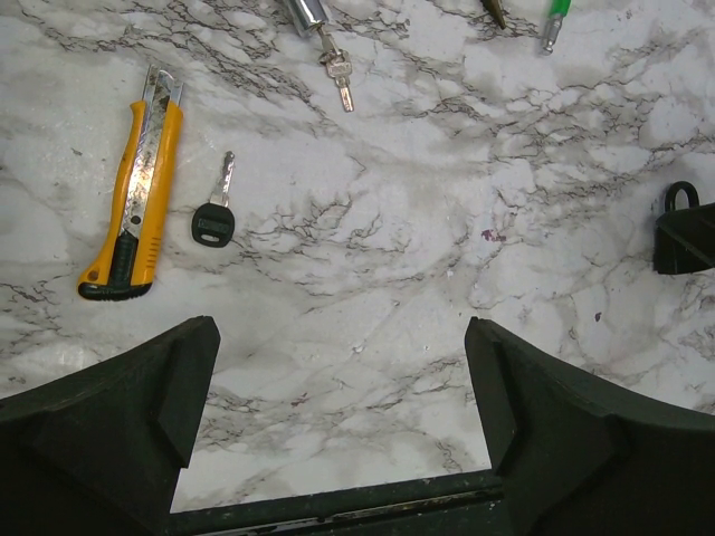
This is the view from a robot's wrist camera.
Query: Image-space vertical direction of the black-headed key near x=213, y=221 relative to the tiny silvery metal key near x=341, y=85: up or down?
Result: down
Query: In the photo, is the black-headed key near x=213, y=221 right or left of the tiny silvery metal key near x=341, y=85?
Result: left
